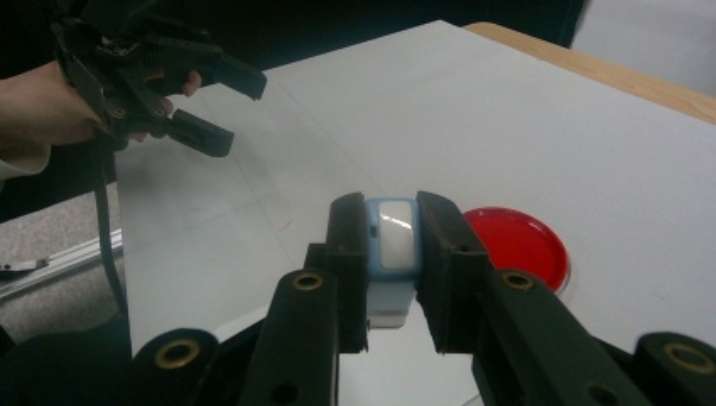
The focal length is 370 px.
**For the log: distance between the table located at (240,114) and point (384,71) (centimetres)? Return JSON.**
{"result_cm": 18.4}

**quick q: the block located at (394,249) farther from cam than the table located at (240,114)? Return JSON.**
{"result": false}

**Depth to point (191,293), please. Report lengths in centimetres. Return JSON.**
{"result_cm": 24.6}

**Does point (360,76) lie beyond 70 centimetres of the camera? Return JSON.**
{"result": false}

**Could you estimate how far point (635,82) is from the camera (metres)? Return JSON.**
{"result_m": 0.431}

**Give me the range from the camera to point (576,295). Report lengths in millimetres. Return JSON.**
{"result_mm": 220}

